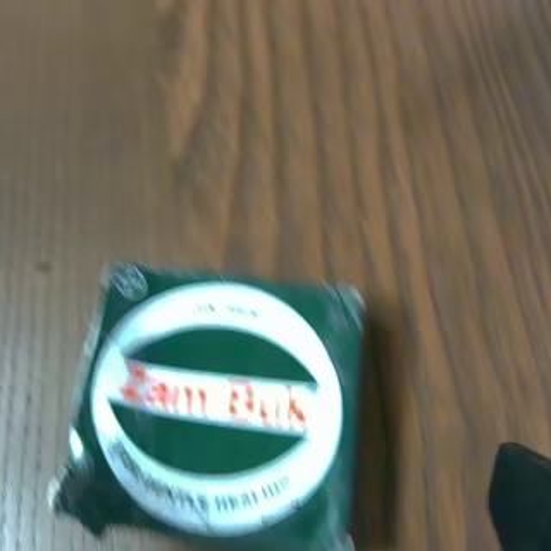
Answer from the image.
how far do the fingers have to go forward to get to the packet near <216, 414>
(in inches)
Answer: roughly 1.2 inches
